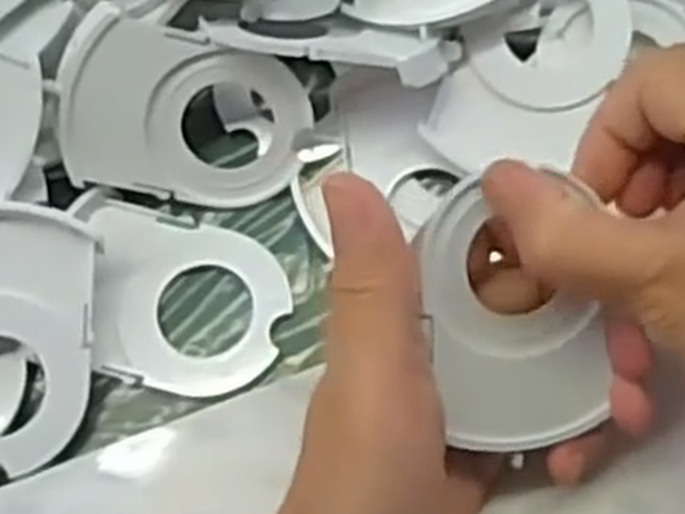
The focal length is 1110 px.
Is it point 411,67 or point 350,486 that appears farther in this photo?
point 411,67

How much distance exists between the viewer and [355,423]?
10.35 inches

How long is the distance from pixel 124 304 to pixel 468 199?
0.413 ft

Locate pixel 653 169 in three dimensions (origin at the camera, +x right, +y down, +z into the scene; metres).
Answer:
(0.085, -0.024, 0.296)

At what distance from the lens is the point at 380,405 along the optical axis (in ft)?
0.86

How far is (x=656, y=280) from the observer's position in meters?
0.27

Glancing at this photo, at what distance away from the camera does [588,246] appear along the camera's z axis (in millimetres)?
268

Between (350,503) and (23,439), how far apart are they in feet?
0.42

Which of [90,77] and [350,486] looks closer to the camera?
[350,486]

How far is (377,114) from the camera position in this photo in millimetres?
366

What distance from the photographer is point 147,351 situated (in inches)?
13.85

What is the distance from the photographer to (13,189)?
1.123 feet

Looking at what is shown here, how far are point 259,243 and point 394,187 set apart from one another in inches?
1.86

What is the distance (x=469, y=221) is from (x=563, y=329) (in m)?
0.04

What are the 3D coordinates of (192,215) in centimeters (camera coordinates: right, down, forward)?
(-4.9, -1.4, 36.9)

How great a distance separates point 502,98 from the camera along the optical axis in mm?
355

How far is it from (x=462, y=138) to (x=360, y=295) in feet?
0.36

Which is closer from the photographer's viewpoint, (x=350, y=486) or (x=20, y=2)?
(x=350, y=486)

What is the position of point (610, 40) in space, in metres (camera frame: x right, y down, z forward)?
(0.087, -0.070, 0.350)

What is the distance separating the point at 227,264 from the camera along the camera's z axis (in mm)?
362

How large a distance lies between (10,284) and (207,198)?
0.216 ft
